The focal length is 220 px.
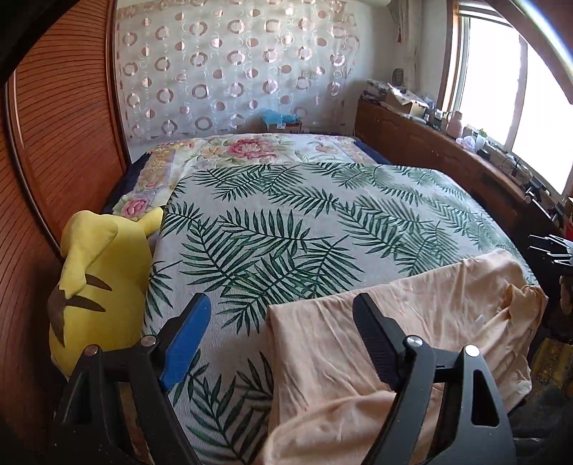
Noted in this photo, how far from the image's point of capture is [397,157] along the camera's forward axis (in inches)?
62.42

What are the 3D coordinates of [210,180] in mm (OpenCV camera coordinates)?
(-120, -101, 352)

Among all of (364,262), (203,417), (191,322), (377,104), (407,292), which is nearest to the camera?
(191,322)

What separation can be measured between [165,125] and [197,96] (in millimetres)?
390

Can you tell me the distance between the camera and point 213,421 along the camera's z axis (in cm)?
11.8

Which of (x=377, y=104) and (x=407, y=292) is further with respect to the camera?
(x=377, y=104)

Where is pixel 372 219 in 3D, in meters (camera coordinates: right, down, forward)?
(0.130, -0.031, 0.297)

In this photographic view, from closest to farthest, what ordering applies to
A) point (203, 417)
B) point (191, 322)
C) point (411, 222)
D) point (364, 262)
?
1. point (191, 322)
2. point (203, 417)
3. point (364, 262)
4. point (411, 222)

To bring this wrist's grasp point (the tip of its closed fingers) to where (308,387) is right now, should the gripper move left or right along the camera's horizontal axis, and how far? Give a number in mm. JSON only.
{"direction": "right", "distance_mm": 20}

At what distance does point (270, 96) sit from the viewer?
168.4cm

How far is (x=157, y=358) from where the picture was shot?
64 millimetres

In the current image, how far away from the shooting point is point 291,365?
0.142 metres

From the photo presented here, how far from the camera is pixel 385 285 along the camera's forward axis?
0.688ft

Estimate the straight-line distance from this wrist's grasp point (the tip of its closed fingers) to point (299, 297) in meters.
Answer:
0.078

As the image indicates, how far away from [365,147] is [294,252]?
4.484 ft

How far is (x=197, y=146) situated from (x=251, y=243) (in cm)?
111.3

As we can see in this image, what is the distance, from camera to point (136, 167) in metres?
0.899

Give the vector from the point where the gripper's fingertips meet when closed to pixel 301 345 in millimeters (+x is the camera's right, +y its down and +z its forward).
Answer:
(15, 46, 25)

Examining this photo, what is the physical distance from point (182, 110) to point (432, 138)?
6.624 feet

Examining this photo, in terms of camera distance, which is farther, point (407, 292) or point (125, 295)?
point (125, 295)

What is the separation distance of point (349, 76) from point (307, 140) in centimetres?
112.8

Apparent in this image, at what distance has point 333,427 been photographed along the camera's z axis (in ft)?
0.343

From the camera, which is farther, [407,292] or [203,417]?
[407,292]

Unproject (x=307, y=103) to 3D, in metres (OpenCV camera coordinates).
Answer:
(0.250, -1.283, 1.777)

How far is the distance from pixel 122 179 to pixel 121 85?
1.258 metres

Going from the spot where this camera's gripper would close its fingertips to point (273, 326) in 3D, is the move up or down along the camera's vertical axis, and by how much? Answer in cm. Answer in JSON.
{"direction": "down", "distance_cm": 3.2}

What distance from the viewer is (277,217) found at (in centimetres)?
28.8
